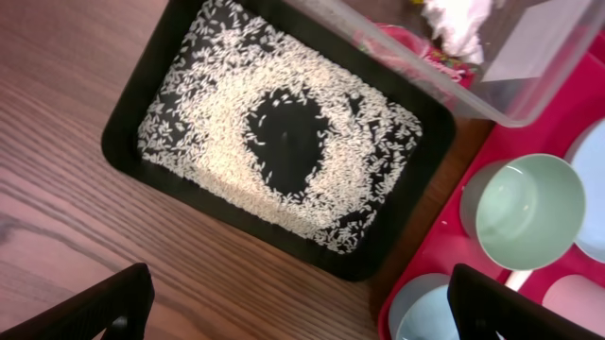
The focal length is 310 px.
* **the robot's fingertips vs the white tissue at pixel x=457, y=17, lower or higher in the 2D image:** Lower.
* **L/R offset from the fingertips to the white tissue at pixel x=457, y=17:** Right by 138 millimeters.
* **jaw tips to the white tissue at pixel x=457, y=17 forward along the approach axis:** 234 millimeters.
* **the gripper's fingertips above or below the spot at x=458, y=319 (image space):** Above.
